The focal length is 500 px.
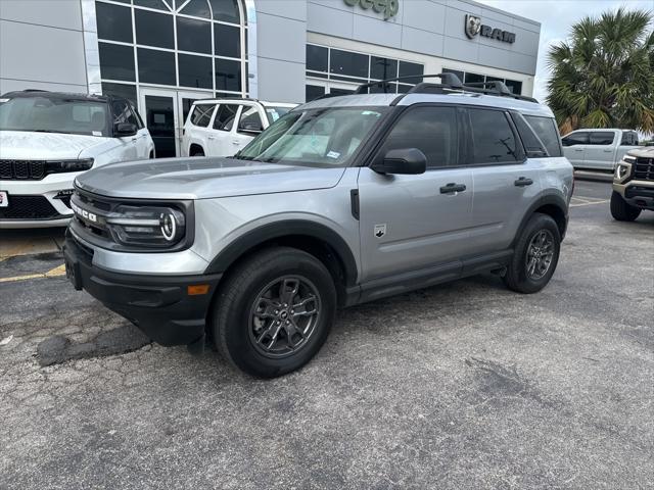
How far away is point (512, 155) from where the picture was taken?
14.7ft

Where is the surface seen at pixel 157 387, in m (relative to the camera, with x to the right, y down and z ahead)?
(-1.02, 0.86, 3.01)

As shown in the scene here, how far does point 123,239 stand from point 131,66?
460 inches

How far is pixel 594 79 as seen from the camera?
18.8 metres

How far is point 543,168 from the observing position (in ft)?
15.5

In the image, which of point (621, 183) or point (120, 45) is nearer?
point (621, 183)

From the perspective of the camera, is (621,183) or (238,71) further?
(238,71)

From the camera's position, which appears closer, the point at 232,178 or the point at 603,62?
the point at 232,178

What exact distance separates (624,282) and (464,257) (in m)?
2.62

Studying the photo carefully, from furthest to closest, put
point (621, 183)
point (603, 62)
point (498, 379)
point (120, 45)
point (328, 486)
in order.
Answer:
point (603, 62) > point (120, 45) > point (621, 183) > point (498, 379) > point (328, 486)

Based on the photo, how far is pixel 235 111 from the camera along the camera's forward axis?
9.76 meters

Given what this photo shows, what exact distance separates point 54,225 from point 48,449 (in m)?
3.82

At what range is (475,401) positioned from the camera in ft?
9.71

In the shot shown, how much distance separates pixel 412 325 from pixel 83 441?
249 cm

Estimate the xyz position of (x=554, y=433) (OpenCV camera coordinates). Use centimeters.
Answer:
(122, 101, 268)

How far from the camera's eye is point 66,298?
4383mm

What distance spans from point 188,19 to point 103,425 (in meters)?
13.2

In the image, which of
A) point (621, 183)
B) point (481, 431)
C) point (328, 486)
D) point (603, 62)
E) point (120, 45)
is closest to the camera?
point (328, 486)

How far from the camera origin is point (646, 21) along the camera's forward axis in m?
18.2

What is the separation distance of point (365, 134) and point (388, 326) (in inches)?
60.4

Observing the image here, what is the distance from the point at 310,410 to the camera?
2.82 metres

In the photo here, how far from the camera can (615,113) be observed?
19281mm

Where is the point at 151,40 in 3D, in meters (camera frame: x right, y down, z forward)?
(-4.57, -5.34, 13.05)
